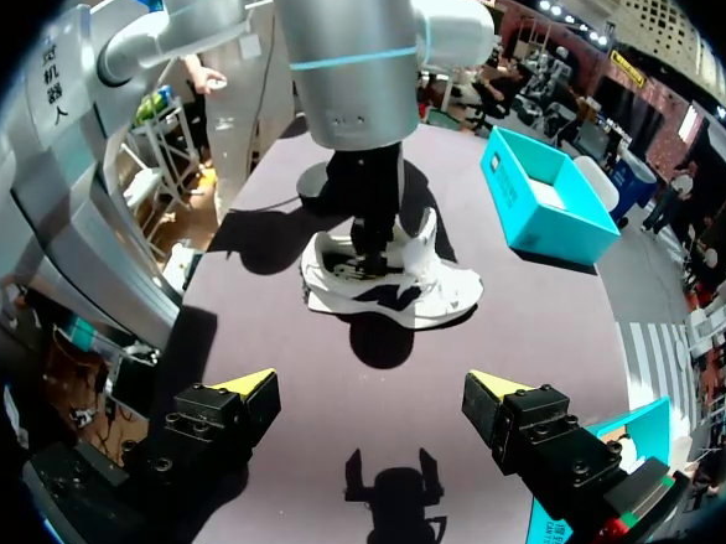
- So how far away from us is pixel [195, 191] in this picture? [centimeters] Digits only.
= 169
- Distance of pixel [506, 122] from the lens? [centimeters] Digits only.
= 304
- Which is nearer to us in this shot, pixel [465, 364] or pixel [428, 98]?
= pixel [465, 364]
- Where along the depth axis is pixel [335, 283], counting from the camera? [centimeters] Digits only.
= 36
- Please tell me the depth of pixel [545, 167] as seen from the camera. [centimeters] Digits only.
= 67
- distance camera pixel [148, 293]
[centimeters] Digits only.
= 55
